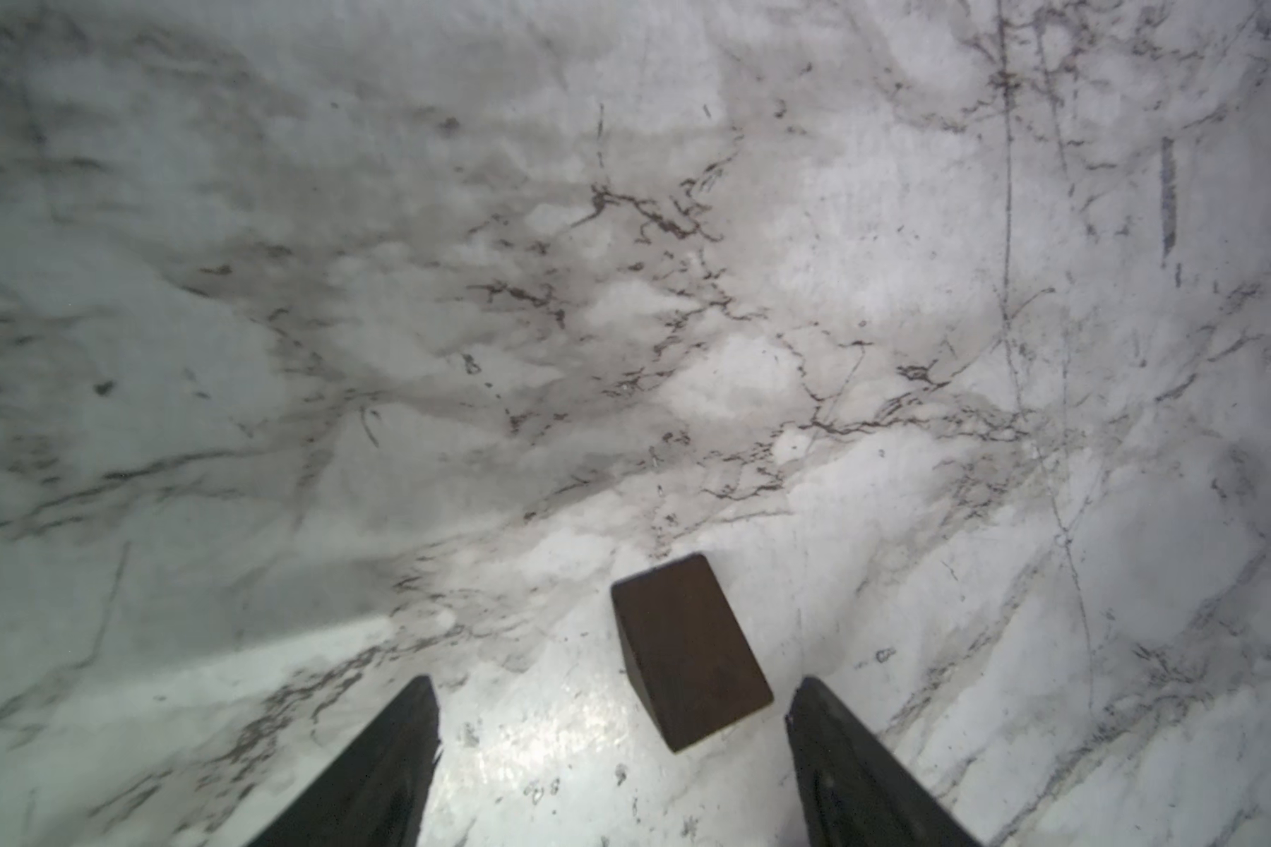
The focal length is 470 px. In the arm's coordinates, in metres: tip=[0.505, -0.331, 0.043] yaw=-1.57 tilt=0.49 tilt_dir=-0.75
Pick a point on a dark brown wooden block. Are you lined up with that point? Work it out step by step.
Dark brown wooden block: pixel (689, 653)
Where the gripper would land: (564, 625)
Error right in the picture: about 0.027 m
Error up in the picture: about -0.003 m
Picture right, in the arm's axes = (cos(yaw), sin(yaw)) = (cos(-1.57), sin(-1.57)) = (0.001, -1.000)
Picture up, in the arm's axes = (-sin(yaw), cos(yaw)) = (1.000, 0.001)
Move = error right * picture right + error up * picture up = 0.027 * (0.001, -1.000) + (-0.003) * (1.000, 0.001) = (-0.003, -0.027) m
Target = tip + move = (0.505, -0.331) + (-0.003, -0.027) = (0.502, -0.358) m
Length of the move = sqrt((-0.003)^2 + (-0.027)^2) = 0.027 m
Lined up (within 0.02 m)? 0.027 >= 0.02, so no
